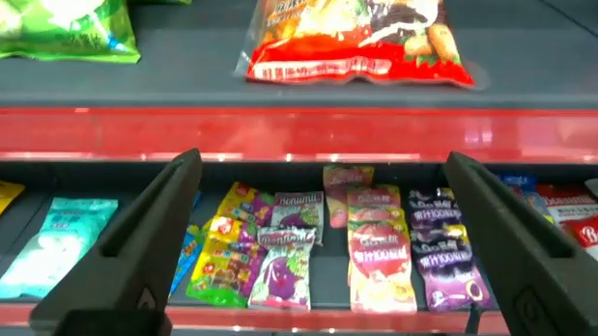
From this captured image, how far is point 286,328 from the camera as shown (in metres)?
0.542

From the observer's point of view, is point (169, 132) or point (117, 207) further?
point (117, 207)

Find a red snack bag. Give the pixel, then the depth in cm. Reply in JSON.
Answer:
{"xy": [360, 40], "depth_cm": 23.9}

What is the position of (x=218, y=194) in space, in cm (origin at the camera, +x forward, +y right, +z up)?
(68.2, -17.1, -5.8)

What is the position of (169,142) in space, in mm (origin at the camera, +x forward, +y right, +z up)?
(243, -98, 19)

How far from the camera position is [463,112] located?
22.9 cm

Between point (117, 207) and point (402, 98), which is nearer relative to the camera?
point (402, 98)

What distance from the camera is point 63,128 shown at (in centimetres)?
24.7

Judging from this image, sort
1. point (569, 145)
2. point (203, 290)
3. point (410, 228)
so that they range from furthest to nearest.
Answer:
point (410, 228) > point (203, 290) > point (569, 145)

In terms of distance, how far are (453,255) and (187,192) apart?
0.584m

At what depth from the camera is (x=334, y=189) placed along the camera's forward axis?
691mm

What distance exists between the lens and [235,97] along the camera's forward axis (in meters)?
0.240

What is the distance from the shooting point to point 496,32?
326mm

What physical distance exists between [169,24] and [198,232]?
393mm

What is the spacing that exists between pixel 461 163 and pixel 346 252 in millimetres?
506

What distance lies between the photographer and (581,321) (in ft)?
0.208

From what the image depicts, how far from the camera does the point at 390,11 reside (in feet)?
0.768

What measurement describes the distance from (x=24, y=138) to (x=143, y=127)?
0.097 metres
